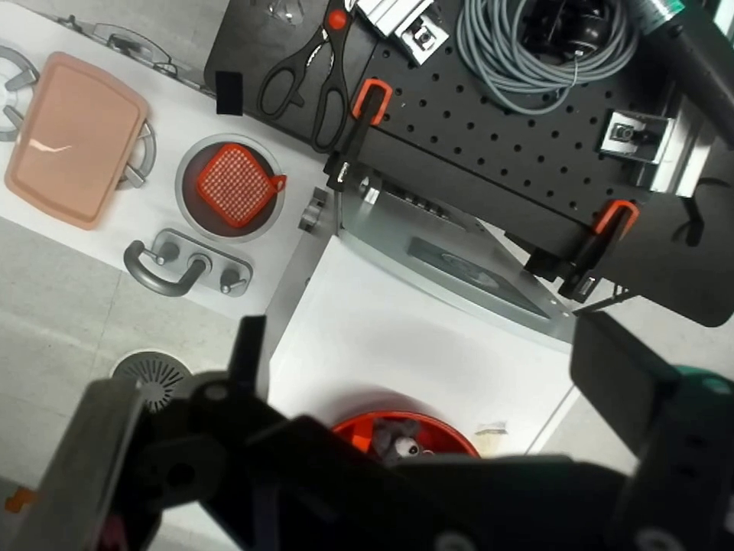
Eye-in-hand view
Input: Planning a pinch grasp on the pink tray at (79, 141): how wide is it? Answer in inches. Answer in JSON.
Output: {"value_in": 6.2}
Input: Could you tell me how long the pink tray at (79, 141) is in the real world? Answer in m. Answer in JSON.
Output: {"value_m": 0.230}
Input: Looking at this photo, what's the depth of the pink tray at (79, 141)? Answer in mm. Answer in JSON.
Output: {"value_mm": 809}
